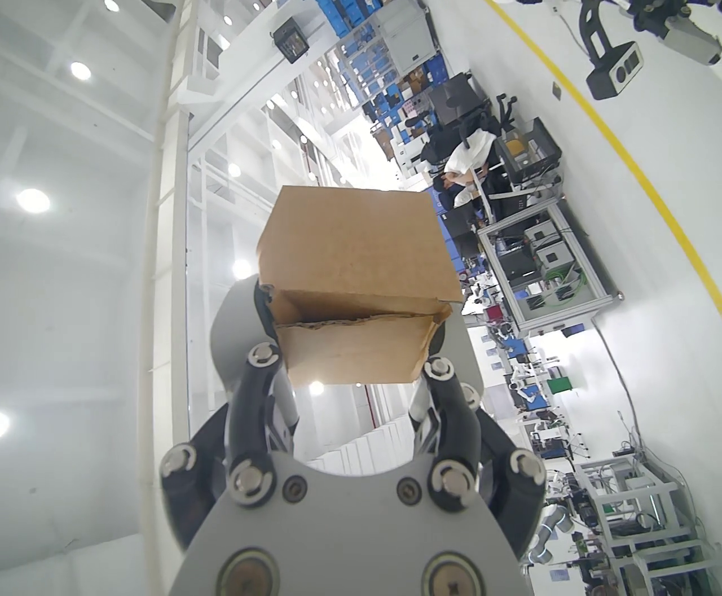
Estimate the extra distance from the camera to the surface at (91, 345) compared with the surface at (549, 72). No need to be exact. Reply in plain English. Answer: It's 7 ft farther away.
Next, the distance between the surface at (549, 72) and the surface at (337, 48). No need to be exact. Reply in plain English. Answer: I'd say 17 ft.
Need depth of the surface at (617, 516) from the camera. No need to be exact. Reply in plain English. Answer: The depth is 8 ft.
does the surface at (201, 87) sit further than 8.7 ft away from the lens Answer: Yes
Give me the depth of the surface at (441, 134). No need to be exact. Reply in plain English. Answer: Maybe 12 ft.
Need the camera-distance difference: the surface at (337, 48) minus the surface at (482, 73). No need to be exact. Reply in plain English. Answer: 6 ft.
